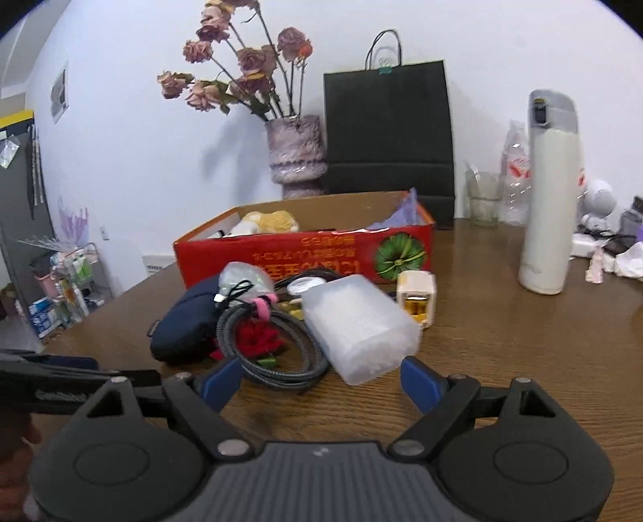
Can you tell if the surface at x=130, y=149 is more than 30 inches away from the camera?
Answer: Yes.
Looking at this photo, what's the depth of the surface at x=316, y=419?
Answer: 7 inches.
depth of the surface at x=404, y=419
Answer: 7 inches.
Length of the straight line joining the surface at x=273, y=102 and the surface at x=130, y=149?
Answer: 32 inches.
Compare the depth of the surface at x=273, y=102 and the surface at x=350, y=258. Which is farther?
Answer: The surface at x=273, y=102.
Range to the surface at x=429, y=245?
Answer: 13 inches.
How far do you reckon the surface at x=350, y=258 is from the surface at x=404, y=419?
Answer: 8 inches.
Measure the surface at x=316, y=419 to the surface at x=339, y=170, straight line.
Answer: 20 inches.
